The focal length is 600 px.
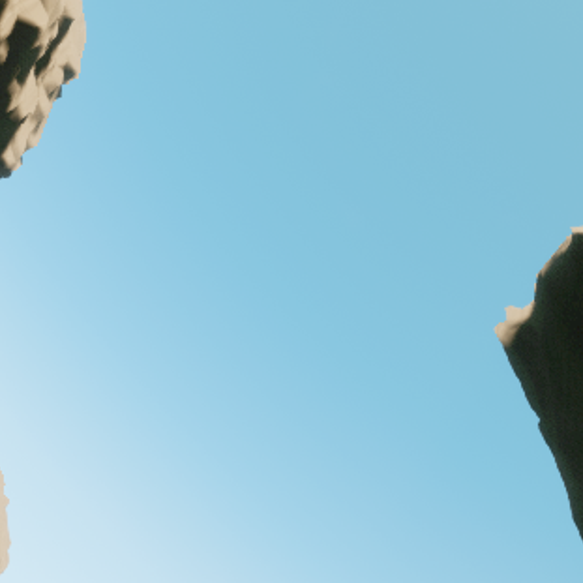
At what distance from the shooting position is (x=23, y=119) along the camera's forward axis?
40083mm

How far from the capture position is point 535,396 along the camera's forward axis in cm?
2076

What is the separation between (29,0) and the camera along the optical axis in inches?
1246

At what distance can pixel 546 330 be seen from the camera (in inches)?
748

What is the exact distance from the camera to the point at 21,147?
43923 millimetres

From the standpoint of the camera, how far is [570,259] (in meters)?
17.3

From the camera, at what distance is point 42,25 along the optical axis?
110 feet

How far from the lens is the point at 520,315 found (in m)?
23.0
